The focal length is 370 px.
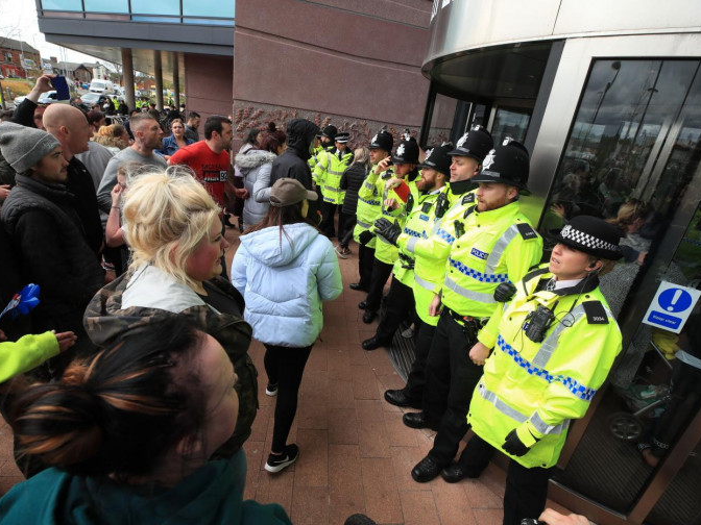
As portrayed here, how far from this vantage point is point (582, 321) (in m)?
1.66

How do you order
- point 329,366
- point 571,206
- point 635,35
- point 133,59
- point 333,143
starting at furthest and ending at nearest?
point 133,59, point 333,143, point 329,366, point 571,206, point 635,35

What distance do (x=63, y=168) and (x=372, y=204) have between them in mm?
3112

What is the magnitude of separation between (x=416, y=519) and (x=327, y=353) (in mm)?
1711

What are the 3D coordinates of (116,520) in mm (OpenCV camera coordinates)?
(-473, 521, 739)

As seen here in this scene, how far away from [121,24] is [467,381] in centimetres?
1750

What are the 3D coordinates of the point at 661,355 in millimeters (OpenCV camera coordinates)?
(1761, 529, 2102)

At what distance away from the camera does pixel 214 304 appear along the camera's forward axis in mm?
1517

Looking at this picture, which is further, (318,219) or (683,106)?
(318,219)

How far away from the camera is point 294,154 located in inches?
161

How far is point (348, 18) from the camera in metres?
7.75

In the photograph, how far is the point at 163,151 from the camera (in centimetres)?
707

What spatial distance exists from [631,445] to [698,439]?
0.37 meters

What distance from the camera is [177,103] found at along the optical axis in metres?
21.8

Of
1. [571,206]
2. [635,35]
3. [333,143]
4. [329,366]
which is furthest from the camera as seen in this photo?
[333,143]

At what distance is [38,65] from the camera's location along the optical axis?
42.8 meters

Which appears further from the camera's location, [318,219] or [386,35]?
[386,35]

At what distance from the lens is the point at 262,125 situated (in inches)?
309

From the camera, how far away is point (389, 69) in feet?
27.2

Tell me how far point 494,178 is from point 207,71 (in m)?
14.8

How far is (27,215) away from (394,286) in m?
2.74

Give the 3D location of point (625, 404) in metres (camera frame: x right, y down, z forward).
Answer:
(1.69, 0.88, 2.29)

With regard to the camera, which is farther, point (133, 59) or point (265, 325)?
point (133, 59)
